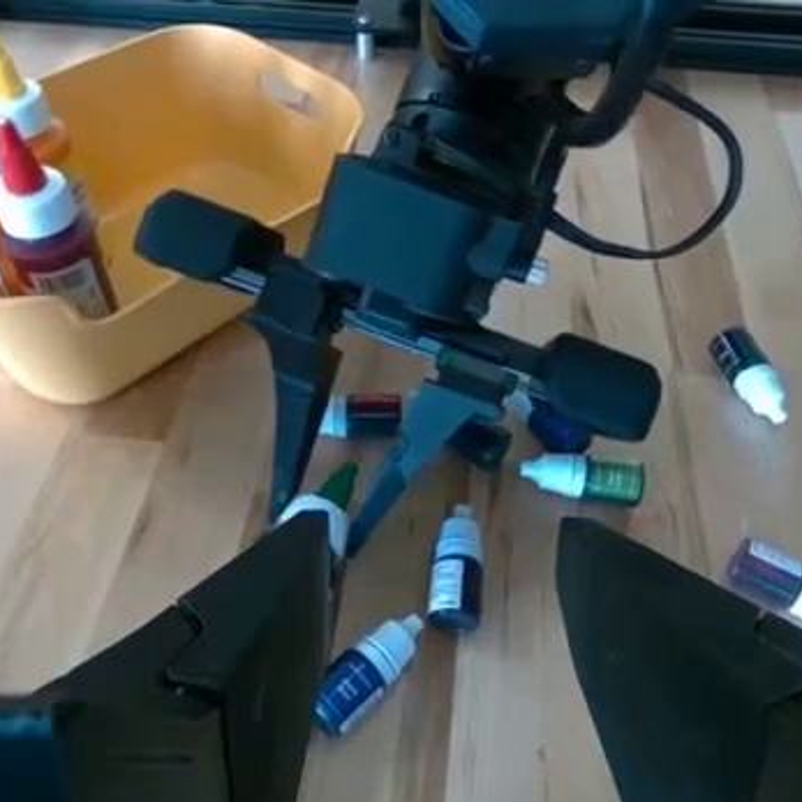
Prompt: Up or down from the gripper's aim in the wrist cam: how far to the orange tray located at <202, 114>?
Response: Up by 3.0 inches

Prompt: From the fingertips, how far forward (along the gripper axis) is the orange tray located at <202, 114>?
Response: 14.3 inches

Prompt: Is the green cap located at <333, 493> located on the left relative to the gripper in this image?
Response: Yes

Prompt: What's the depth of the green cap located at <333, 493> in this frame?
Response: 11.2 inches

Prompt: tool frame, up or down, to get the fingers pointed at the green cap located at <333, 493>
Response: Down

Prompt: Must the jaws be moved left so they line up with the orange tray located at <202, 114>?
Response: Yes

